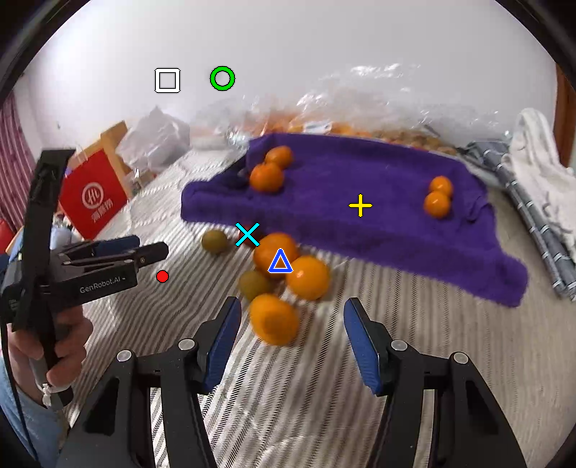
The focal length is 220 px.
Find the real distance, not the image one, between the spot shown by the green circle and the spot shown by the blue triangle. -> About 21.8 in apart.
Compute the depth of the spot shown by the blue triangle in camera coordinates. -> Roughly 6.9 in.
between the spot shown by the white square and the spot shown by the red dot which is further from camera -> The spot shown by the white square.
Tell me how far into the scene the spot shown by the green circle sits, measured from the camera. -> I'd estimate 17.5 in.
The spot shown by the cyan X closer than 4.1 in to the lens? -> no
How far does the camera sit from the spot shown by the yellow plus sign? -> It's roughly 9.5 in from the lens.
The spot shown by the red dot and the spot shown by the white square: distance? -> About 26.2 in apart.
